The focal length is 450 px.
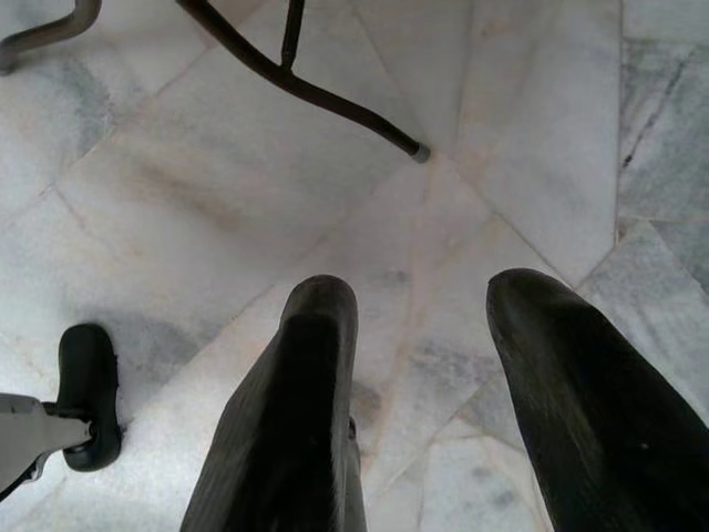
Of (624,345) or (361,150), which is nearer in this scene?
(624,345)

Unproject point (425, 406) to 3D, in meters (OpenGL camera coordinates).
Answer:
(0.103, -0.210, -0.647)

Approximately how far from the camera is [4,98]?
634 millimetres

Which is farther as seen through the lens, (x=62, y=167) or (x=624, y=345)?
(x=62, y=167)

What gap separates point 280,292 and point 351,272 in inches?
4.14

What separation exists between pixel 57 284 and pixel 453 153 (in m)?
0.592

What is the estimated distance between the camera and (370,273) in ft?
2.106

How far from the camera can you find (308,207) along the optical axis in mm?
644

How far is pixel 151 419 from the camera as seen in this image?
24.12 inches

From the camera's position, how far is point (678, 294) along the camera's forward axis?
0.681 m

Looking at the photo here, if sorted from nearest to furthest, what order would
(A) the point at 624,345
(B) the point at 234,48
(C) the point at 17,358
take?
(A) the point at 624,345
(B) the point at 234,48
(C) the point at 17,358

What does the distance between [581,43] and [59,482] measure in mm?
985

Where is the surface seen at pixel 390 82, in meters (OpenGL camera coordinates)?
(0.052, 0.263, -0.660)

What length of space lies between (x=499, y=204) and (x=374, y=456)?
40.9cm

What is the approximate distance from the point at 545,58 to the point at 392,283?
0.414m

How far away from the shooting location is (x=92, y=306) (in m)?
0.620

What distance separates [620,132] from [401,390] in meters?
0.522

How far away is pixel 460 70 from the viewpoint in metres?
0.667

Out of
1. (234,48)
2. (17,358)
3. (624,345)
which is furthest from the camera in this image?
(17,358)

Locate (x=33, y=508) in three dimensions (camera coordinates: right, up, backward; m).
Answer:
(-0.431, -0.332, -0.602)

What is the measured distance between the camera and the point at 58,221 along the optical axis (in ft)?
2.056

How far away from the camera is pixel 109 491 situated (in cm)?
60.5
